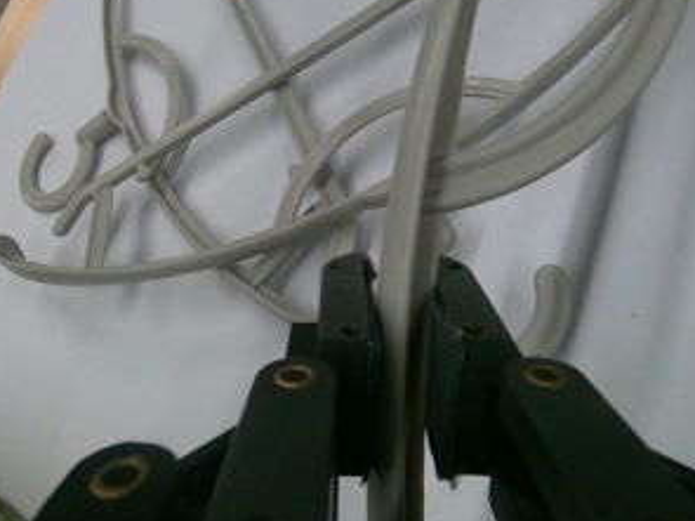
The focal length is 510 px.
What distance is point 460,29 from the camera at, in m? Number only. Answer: 0.089
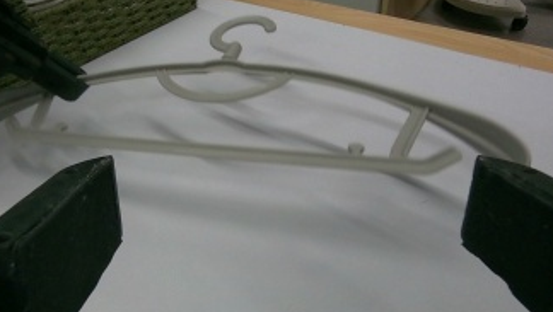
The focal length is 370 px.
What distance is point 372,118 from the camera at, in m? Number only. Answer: 0.338
